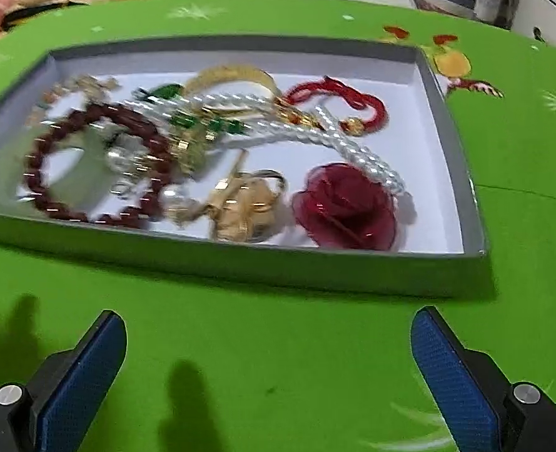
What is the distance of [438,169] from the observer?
0.188 meters

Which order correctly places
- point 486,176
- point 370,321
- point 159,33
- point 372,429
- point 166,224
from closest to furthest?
1. point 372,429
2. point 370,321
3. point 166,224
4. point 486,176
5. point 159,33

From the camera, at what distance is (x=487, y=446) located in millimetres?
62

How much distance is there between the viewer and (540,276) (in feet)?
0.504

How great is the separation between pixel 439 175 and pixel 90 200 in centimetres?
18.0

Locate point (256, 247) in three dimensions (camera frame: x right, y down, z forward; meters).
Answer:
(-0.007, 0.008, 0.133)

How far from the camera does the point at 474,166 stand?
20.1cm

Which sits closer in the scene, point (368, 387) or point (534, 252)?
point (368, 387)

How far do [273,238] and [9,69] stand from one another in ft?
1.183

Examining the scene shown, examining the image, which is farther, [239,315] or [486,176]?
[486,176]

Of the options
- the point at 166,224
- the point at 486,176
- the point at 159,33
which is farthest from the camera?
the point at 159,33

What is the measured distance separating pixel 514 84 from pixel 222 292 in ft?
0.956

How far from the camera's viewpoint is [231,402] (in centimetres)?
12.7

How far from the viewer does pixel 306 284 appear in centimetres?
15.0

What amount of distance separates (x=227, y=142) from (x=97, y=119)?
2.93 inches

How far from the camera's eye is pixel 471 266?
130 mm

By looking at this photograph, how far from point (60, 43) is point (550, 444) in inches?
18.83

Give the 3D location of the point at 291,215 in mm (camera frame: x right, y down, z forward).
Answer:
(6, -5, 177)

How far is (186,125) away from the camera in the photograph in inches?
7.76

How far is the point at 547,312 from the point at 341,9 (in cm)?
35.3

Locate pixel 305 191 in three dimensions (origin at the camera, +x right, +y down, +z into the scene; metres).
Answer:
(0.012, -0.015, 0.169)

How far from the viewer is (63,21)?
1.294ft
